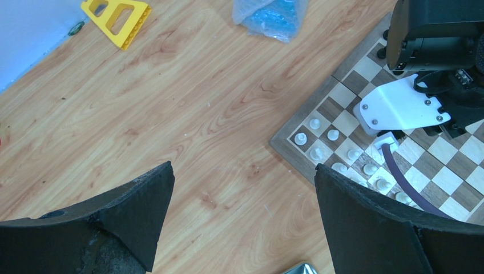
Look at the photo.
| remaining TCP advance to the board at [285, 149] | 5.6 in |
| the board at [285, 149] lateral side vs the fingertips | right |
